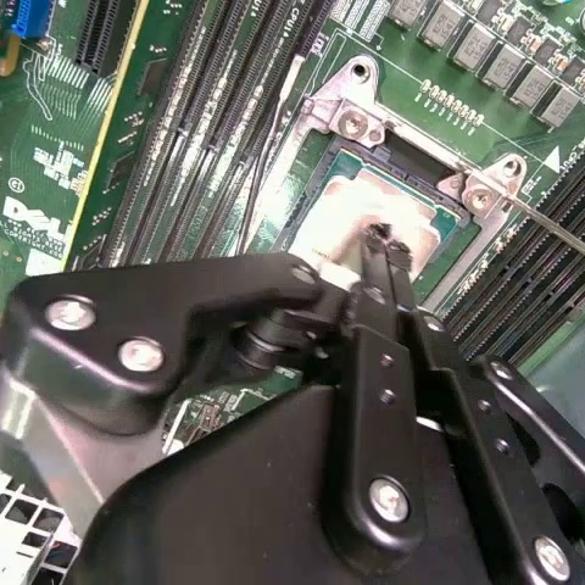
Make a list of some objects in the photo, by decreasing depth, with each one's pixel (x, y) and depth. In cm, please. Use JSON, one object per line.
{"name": "black memory slot", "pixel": [135, 202], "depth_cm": 15.9}
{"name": "black memory slot", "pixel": [170, 196], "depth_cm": 15.8}
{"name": "black memory slot", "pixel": [269, 63], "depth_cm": 13.8}
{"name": "black memory slot", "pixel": [317, 17], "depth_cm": 13.2}
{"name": "black memory slot", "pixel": [102, 37], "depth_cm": 12.8}

